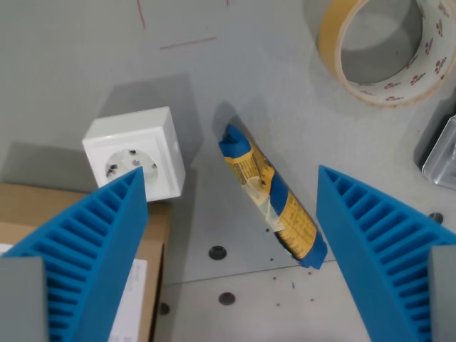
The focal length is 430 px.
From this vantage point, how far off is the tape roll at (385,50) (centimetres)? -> ~33.8 centimetres
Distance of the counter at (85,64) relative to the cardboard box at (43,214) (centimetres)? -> ~12.5 centimetres
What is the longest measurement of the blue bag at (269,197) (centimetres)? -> ~15.2 centimetres
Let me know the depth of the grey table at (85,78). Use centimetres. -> ~34.0 centimetres
